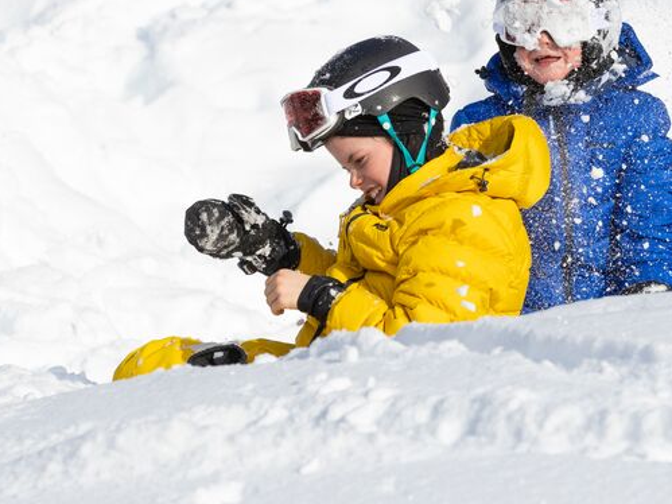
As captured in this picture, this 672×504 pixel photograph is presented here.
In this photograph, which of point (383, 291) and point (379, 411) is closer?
point (379, 411)

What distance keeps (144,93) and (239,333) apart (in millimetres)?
5045

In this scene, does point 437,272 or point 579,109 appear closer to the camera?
point 437,272

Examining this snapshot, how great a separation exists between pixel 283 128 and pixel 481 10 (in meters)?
1.21

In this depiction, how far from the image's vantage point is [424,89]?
6.85 m

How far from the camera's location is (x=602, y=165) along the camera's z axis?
780cm

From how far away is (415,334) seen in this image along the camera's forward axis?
6.22m

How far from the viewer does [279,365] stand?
20.4 feet

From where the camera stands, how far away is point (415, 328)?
6.26 metres

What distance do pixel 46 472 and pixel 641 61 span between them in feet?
10.1

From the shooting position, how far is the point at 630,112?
25.9 ft

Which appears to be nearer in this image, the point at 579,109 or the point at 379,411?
the point at 379,411

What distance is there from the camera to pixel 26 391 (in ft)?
27.2

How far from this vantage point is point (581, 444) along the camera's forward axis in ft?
15.9

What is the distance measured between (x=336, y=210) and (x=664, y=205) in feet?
21.3

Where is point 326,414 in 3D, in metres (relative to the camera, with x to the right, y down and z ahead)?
(-0.02, 0.27, 5.36)

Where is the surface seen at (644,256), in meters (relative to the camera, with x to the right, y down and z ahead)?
(0.75, 0.01, 7.73)

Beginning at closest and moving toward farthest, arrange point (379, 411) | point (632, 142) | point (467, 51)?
point (379, 411)
point (632, 142)
point (467, 51)

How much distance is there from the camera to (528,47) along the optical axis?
7.87 m

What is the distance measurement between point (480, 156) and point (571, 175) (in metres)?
0.87

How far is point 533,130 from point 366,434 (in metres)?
1.98

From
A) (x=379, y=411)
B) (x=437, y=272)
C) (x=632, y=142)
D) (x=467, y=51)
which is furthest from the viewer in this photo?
(x=467, y=51)

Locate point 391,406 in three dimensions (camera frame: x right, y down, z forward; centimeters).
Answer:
(9, 26, 533)
